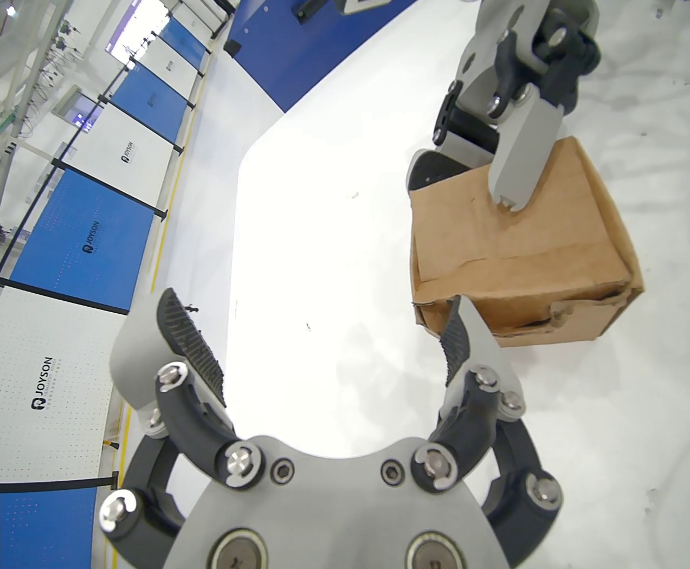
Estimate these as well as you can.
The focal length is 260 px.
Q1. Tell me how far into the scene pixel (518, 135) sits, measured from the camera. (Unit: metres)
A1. 0.115 m

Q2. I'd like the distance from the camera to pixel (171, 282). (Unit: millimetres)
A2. 2371 mm

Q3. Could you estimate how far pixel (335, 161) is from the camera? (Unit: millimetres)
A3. 349 mm

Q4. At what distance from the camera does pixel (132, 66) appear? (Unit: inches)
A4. 136.6 in

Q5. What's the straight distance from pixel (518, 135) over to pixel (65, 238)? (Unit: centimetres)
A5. 337.2 cm

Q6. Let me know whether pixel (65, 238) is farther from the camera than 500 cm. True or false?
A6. false

